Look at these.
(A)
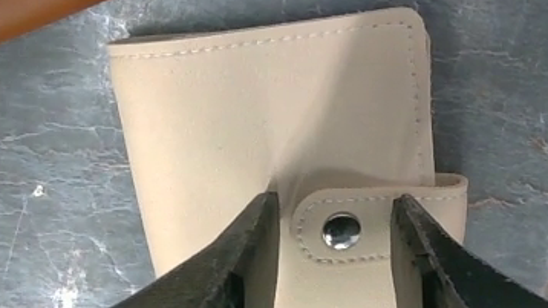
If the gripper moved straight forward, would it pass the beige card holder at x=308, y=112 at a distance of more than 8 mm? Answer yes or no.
yes
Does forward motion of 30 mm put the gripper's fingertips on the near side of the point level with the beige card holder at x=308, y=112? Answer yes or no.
no
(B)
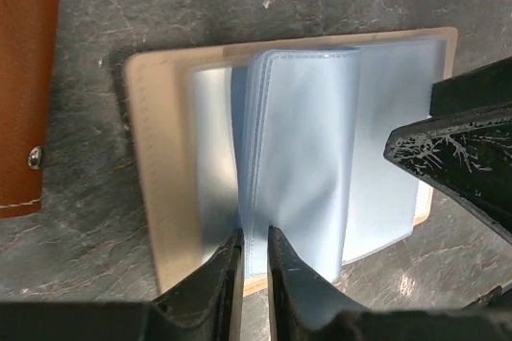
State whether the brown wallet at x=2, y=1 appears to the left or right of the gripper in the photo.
left
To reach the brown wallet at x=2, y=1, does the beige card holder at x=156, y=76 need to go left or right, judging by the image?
left
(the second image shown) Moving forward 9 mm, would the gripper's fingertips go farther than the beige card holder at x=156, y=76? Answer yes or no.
no
